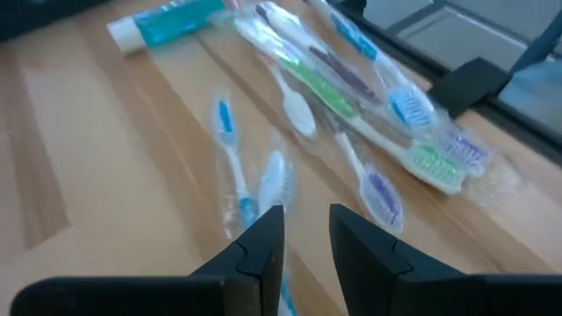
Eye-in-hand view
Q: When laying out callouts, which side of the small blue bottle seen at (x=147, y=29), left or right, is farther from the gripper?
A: Left.
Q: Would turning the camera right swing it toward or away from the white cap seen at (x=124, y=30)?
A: Away from.
